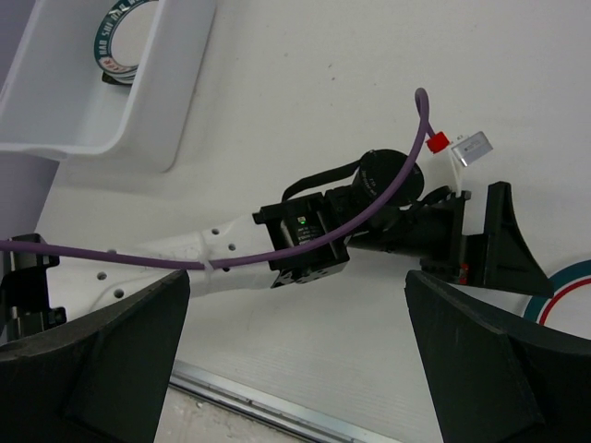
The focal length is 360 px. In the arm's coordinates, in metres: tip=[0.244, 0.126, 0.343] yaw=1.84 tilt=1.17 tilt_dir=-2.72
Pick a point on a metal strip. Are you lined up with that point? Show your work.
Metal strip: at (308, 424)
Spot straight below the gripper: (390, 317)
Error right in the picture ~ -0.114 m
Error up in the picture ~ -0.131 m
Picture right, in the arm's axes = (cos(yaw), sin(yaw)) = (cos(1.84), sin(1.84)) = (-0.266, 0.964)
Picture up, in the arm's axes = (-sin(yaw), cos(yaw)) = (-0.964, -0.266)
Move = error right * picture right + error up * picture up = -0.114 * (-0.266, 0.964) + (-0.131) * (-0.964, -0.266) = (0.157, -0.075) m
Target = tip + move = (0.244, 0.126) + (0.157, -0.075) = (0.401, 0.051) m
Distance to move = sqrt(0.157**2 + (-0.075)**2) = 0.174 m
Lined up (within 0.02 m)? 0.174 >= 0.02, so no
